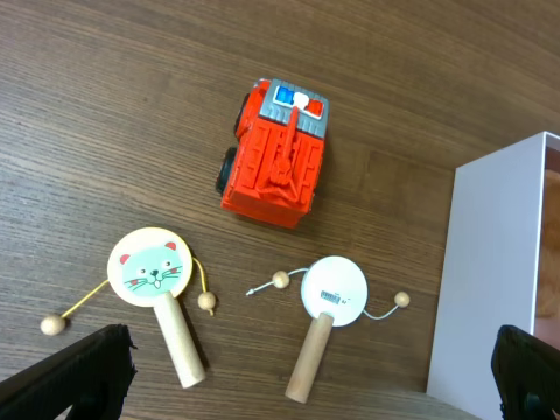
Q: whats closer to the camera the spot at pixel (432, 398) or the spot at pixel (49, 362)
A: That's the spot at pixel (49, 362).
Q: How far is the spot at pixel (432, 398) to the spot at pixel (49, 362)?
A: About 286 mm apart.
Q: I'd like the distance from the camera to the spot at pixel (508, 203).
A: It's 252 mm away.
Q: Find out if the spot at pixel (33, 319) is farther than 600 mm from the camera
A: no
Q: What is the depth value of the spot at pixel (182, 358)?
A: Approximately 234 mm.
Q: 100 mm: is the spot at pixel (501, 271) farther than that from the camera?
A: yes
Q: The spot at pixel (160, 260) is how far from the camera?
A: I'd estimate 247 mm.
